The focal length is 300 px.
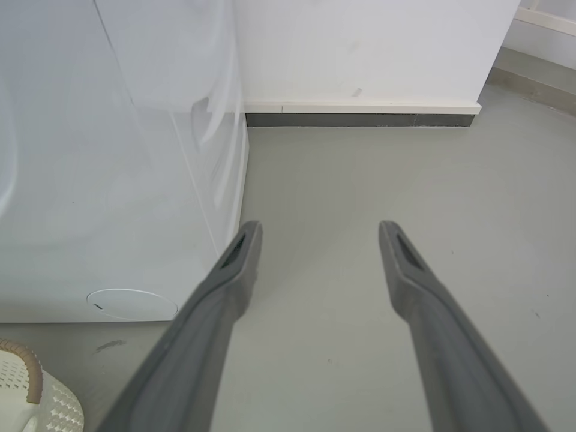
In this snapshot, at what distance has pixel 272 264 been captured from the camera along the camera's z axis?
1.845ft

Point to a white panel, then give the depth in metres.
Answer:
[83, 179], 0.245 metres

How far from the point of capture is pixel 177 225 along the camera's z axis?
0.962 feet

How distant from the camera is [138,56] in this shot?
0.18 meters

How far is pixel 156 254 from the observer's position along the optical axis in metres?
0.33

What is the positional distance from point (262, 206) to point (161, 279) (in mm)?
317

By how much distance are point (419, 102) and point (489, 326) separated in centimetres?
60.8

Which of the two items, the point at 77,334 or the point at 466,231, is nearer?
the point at 77,334

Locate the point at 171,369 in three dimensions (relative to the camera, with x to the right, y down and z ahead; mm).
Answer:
(-24, 32, 64)

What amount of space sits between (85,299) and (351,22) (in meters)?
0.74

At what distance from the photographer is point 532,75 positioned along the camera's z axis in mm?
1000

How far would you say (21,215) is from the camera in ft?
0.91

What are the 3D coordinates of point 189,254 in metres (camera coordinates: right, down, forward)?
(-0.107, 0.041, 0.333)

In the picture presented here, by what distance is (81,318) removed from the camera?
45.4 cm

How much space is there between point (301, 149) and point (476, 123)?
1.893 feet

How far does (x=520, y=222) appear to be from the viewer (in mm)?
619

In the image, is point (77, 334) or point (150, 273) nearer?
point (150, 273)
